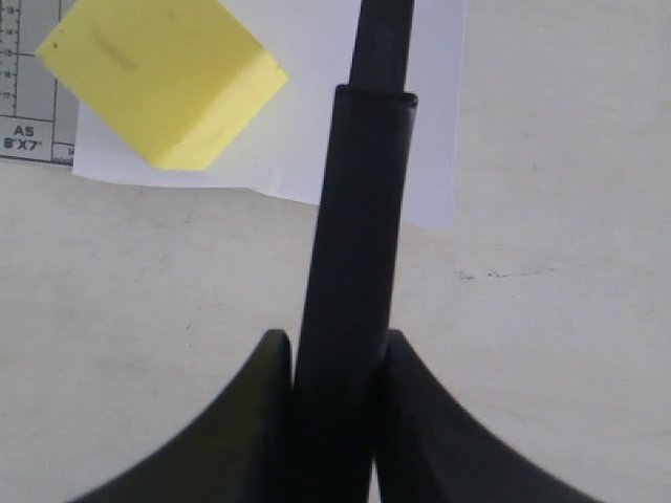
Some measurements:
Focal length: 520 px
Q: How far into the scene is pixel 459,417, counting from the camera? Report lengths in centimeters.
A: 7.8 centimeters.
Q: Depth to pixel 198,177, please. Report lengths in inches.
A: 9.8 inches.
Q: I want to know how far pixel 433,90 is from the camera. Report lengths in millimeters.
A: 240 millimeters.
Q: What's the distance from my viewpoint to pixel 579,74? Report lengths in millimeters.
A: 264 millimeters.
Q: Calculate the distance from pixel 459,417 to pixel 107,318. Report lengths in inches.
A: 10.7 inches.
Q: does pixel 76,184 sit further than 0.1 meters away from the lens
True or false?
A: True.
